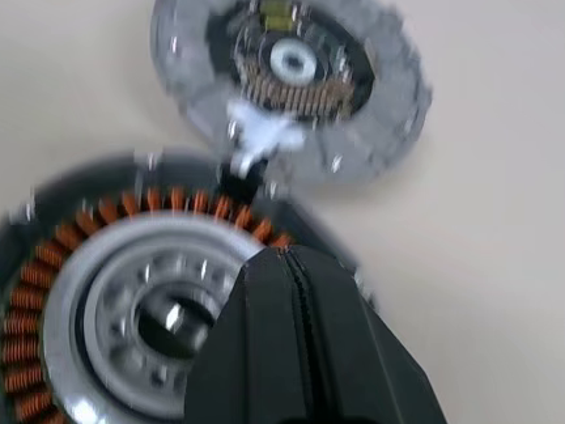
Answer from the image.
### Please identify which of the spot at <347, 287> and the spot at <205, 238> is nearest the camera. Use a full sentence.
Looking at the spot at <347, 287> and the spot at <205, 238>, what sits nearer the lens is the spot at <347, 287>.

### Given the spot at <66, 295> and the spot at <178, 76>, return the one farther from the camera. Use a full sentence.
Out of the spot at <66, 295> and the spot at <178, 76>, the one further from the camera is the spot at <178, 76>.

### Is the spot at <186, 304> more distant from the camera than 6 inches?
Nope.

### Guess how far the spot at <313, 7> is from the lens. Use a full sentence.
The distance between the lens and the spot at <313, 7> is 7.2 inches.

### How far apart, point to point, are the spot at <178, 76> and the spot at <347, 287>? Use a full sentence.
The real-world distance between the spot at <178, 76> and the spot at <347, 287> is approximately 3.7 inches.

